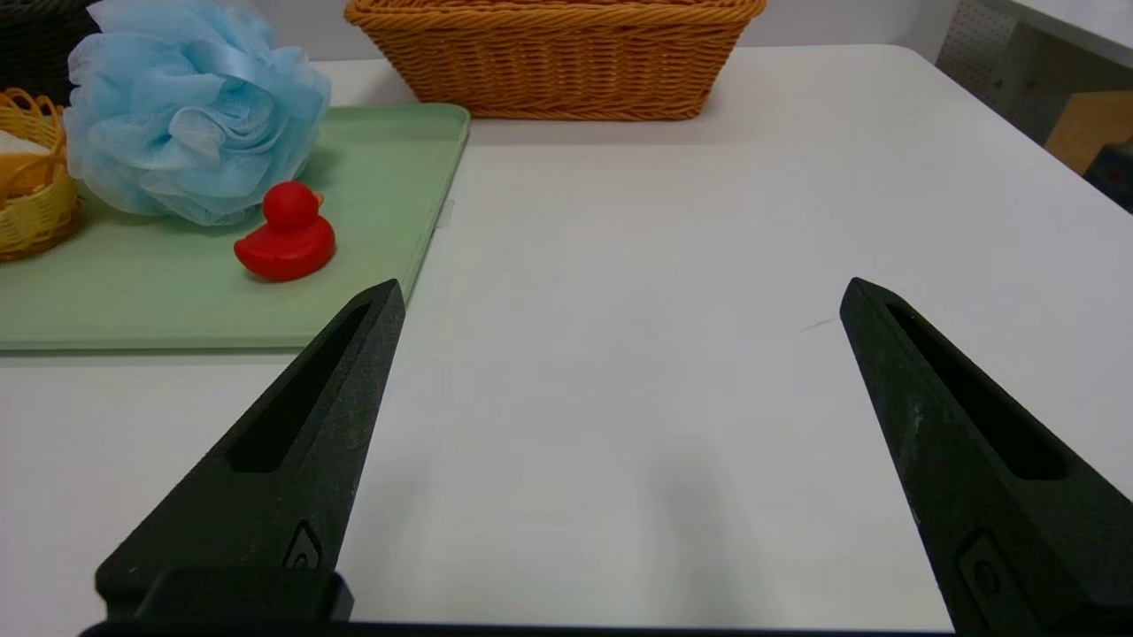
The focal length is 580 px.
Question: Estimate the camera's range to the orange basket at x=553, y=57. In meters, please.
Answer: Estimated at 0.403m.

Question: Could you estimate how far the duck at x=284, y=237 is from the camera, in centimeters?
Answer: I'd estimate 29.7cm.

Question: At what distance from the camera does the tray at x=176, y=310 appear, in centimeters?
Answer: The camera is 29.1cm from the tray at x=176, y=310.

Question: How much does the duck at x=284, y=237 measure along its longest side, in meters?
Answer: Roughly 0.053m at its longest.

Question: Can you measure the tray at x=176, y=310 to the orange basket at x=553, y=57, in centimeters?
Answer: 28.5cm

